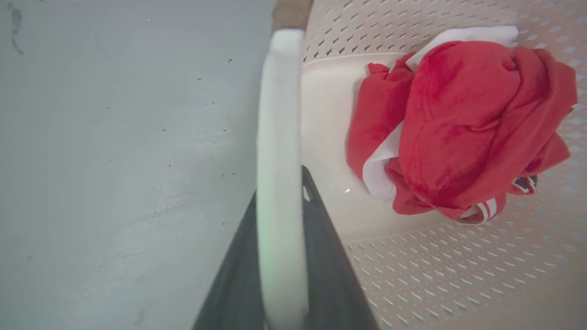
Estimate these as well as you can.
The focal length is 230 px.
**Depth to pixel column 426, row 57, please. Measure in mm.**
It's about 181 mm away.

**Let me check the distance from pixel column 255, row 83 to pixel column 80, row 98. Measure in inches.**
I'd say 6.6 in.

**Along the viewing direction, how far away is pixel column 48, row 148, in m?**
Roughly 0.204 m.

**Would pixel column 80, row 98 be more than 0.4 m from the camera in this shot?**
Nope.

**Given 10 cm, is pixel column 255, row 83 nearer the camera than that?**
Nope.

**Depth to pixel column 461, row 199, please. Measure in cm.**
18.6 cm.

